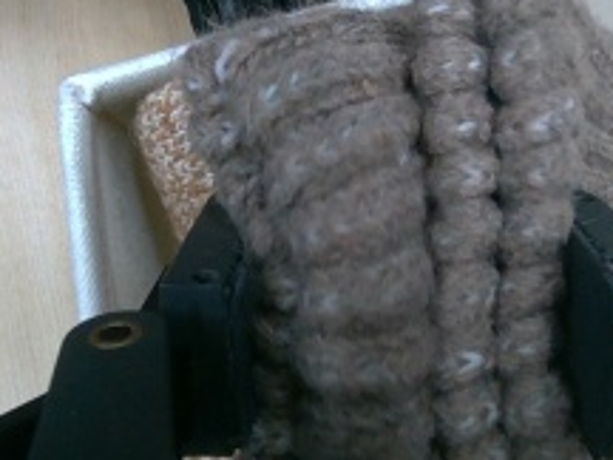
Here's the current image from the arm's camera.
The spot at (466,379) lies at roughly 8.3 centimeters from the camera.
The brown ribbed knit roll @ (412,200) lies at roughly 8.0 centimeters from the camera.
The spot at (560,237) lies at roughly 8.1 centimeters from the camera.
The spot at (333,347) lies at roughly 7.8 centimeters from the camera.
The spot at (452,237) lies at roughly 8.1 centimeters from the camera.
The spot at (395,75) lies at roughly 8.2 centimeters from the camera.
